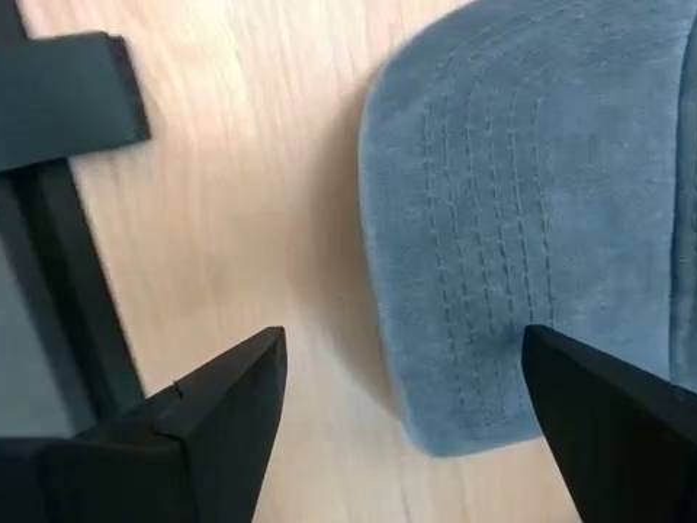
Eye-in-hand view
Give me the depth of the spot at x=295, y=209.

127 mm

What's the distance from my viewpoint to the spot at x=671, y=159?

110 mm

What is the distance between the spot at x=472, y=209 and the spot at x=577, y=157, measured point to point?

27 mm

